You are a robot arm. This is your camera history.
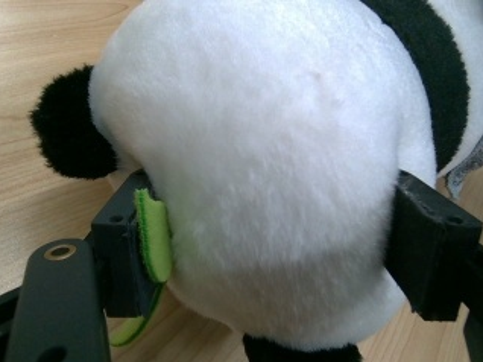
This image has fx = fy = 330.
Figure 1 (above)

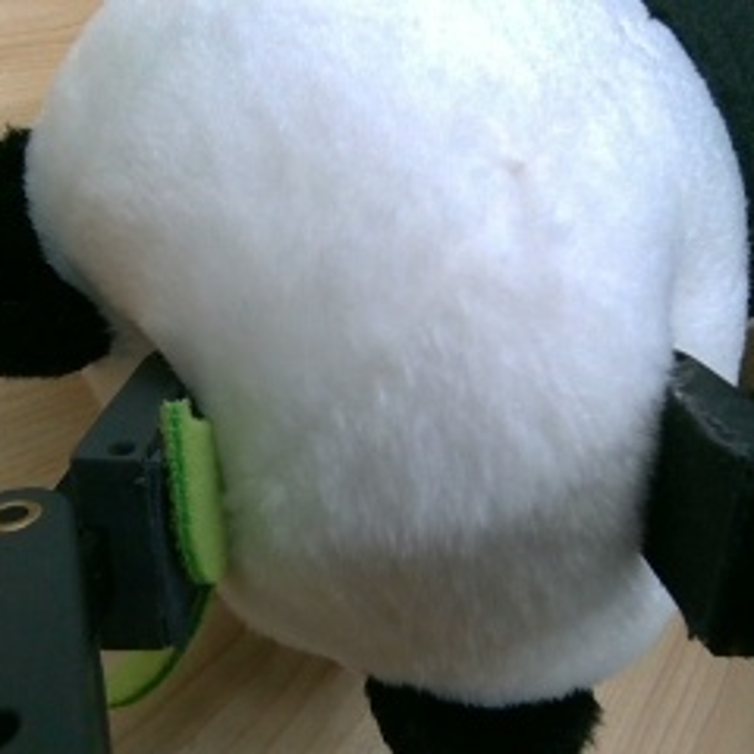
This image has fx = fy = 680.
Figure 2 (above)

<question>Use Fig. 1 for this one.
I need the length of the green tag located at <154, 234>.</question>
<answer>The longest measurement of the green tag located at <154, 234> is around 2.3 cm.</answer>
